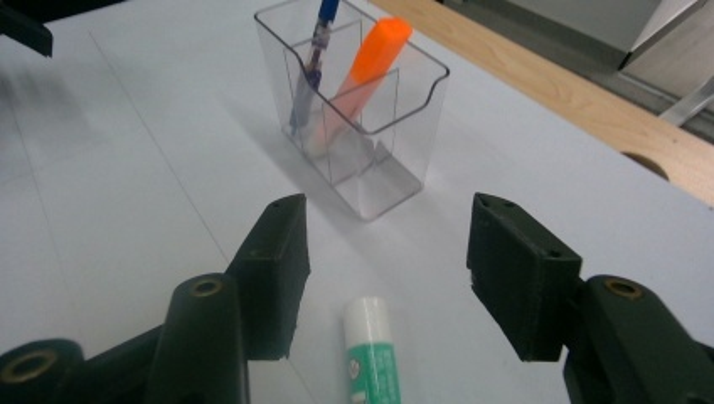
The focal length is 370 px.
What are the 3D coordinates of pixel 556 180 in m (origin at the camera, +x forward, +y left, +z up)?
(0.281, -0.154, 0.016)

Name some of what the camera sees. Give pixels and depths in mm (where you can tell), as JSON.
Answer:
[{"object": "clear plastic holder", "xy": [396, 159]}, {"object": "orange highlighter", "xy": [366, 64], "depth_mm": 219}, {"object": "blue pen", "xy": [315, 51], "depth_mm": 241}]

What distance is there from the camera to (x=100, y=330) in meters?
0.219

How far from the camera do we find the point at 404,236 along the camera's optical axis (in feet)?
0.835

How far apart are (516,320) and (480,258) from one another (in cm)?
1.9

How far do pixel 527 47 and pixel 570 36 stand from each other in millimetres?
161

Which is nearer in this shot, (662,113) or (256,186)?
(256,186)

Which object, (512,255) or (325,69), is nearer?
(512,255)

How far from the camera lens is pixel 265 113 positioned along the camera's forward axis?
1.094 ft

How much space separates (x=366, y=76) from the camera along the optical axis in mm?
226

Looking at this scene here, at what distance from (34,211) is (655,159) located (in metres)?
0.509

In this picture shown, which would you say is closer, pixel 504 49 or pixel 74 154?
pixel 74 154

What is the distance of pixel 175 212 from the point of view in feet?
0.883

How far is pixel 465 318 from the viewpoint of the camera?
22.0 centimetres

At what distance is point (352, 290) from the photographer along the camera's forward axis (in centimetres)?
23.2

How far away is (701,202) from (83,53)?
1.930 feet

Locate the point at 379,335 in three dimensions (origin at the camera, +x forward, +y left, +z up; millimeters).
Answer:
(191, -12, -70)

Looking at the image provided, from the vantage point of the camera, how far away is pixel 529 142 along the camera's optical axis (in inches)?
12.05
